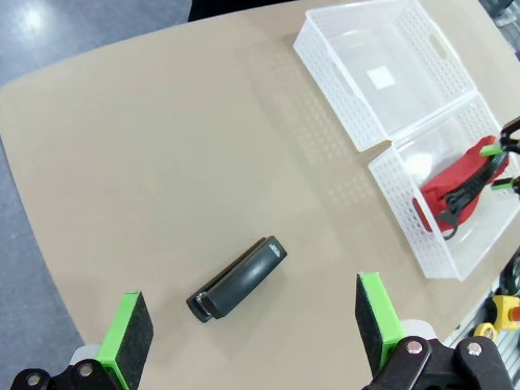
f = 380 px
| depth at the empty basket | 59.5 cm. |
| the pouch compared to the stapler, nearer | The stapler. |
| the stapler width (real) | 3.6 cm. |
